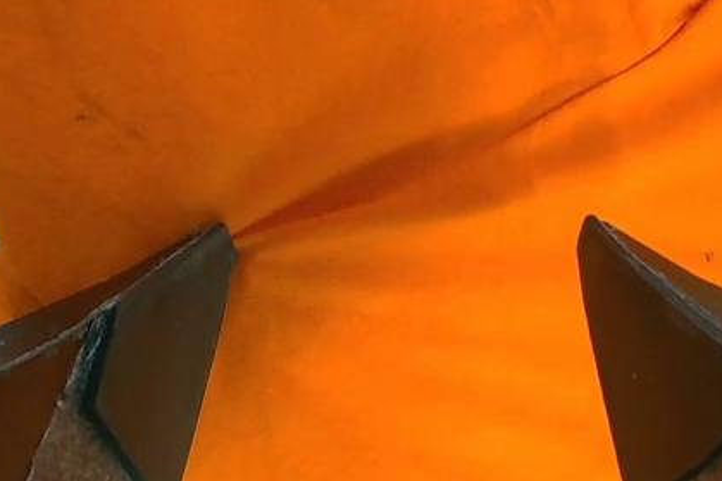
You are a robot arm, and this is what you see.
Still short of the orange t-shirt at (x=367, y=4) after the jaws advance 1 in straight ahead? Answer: Yes
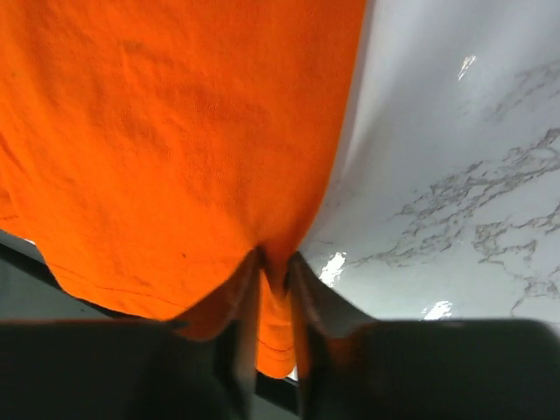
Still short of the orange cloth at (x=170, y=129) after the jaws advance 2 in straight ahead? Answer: No
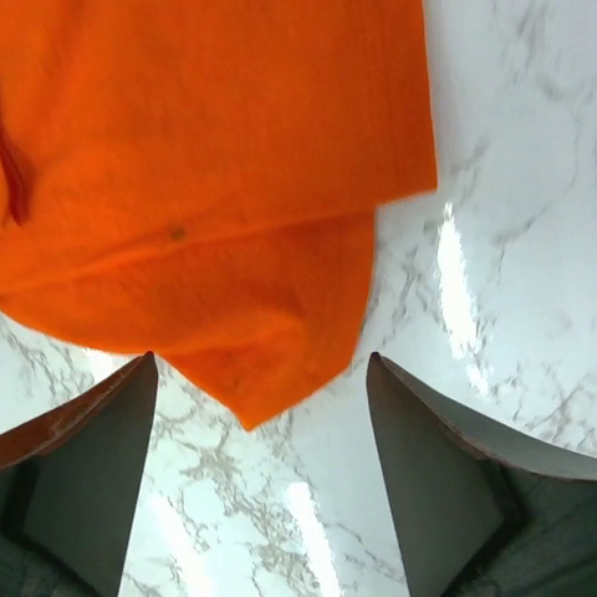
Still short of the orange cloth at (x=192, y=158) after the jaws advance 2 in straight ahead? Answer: Yes
